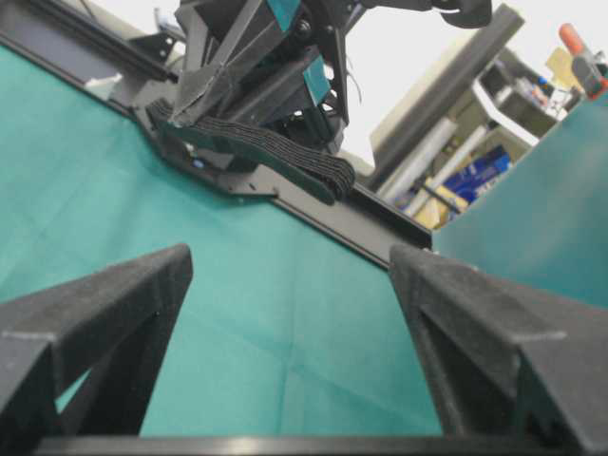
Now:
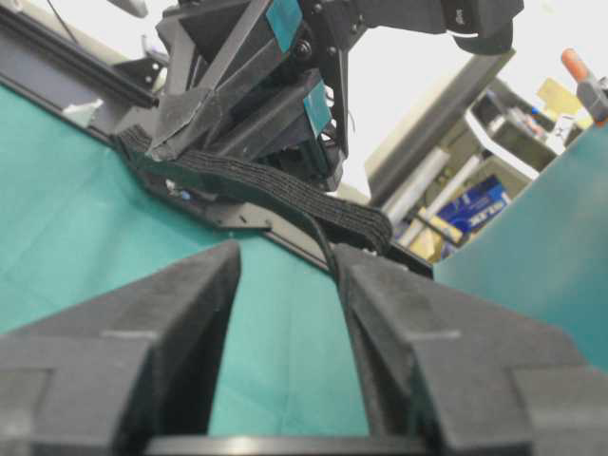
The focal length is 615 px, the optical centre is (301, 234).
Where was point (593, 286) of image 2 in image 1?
[575, 249]
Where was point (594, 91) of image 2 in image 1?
[587, 66]
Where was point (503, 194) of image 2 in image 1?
[509, 164]
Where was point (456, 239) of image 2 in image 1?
[462, 209]
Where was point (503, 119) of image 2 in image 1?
[510, 89]
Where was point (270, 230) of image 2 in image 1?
[277, 197]
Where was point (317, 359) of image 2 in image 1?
[320, 314]
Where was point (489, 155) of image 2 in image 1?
[496, 125]
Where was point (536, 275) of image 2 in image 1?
[525, 240]
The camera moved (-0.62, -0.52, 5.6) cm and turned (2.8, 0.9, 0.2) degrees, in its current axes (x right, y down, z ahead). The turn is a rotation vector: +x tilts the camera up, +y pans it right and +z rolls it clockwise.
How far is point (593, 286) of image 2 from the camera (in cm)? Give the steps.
Match in image 1: (575, 249)
Lens distortion: small
Without the rotation = (575, 249) rotated by (-2.8, -0.9, -0.2) degrees = (564, 278)
Disparity in x = 564 - 593 = -29 px
Pixels from centre = 564 - 301 = 263 px
Depth = (focal length * move right - pixels from centre * move ahead) / disparity = (615 * (-0.62) - 263 * 5.6) / (-29) = (-381.3 - 1472.8) / (-29) = -1854.1 / (-29) = 63.9 cm
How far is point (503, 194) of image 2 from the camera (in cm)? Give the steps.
Match in image 1: (509, 164)
Lens distortion: small
Without the rotation = (509, 164) rotated by (-2.8, -0.9, -0.2) degrees = (497, 194)
Disparity in x = 497 - 503 = -6 px, too small to triangulate
Estimated depth ~ 270.2 cm
